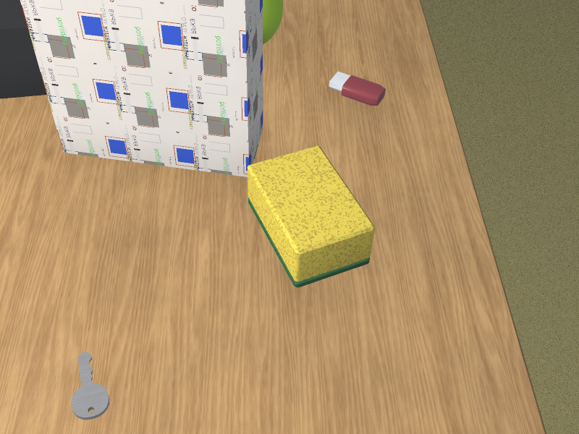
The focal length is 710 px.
Guess how far the sponge at pixel (309, 215) is from the lens. I need it in inches. Number only.
19.8
Guess how far the key at pixel (88, 393) is from the lens. I need it in inches. Number only.
17.6
Guess how far point (37, 44) is from the lens. I need it in inches. Number only.
20.4
Guess how far the plug at pixel (357, 88) is from the lens. I need it in inches. Number only.
25.4
Guess how far point (250, 122) is from the lens. I need it in inches. Number only.
21.8
Guess how far point (495, 135) is from the lens. I need it in inches. Number only.
78.2
